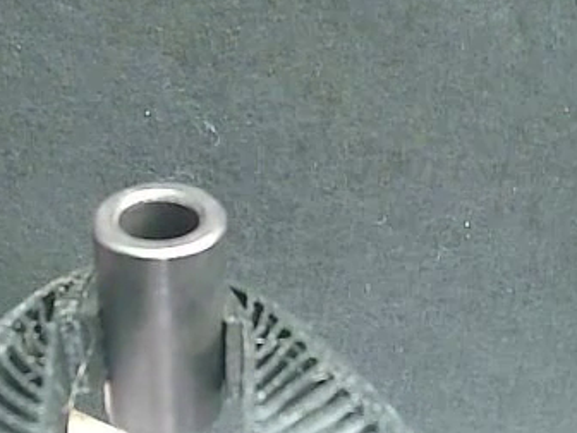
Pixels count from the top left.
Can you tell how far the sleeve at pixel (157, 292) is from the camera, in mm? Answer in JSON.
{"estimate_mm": 110}
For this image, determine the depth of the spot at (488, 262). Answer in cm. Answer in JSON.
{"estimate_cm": 28.6}
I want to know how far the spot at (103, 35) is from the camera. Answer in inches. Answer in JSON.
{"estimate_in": 9.7}
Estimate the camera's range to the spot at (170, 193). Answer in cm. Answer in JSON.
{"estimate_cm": 12.2}
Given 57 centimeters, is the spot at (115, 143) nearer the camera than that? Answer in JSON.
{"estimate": true}
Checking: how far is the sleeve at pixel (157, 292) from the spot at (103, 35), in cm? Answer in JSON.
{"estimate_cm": 15.8}
